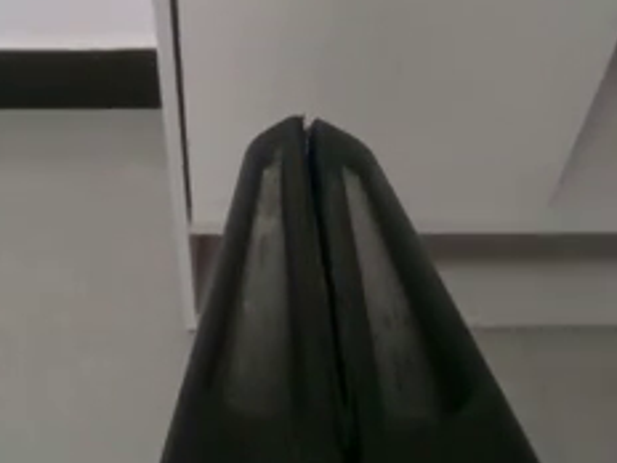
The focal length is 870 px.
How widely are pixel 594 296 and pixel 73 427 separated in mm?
480

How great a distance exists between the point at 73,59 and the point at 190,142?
0.335 metres

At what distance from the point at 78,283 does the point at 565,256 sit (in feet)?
1.464

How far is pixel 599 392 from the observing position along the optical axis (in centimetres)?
76.9

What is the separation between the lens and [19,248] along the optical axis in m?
0.790

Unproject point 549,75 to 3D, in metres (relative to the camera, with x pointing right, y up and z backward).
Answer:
(0.148, 0.098, -0.548)

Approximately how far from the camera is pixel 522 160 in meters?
0.608

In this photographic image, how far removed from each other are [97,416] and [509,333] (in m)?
0.371

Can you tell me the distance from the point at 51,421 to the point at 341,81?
38.3cm

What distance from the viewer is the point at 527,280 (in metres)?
0.807

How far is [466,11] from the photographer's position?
1.657 ft

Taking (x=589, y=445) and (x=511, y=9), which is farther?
(x=589, y=445)

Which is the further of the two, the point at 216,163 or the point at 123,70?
the point at 123,70

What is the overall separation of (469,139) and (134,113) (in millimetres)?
411

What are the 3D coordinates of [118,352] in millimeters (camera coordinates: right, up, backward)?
(-171, -106, -744)

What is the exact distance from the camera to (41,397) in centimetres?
71.4

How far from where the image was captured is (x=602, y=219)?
0.674 metres

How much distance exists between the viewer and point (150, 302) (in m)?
0.771

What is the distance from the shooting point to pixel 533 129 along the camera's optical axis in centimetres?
58.5

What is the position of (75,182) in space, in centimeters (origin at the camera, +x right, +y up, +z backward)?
(-23.5, 4.9, -83.0)
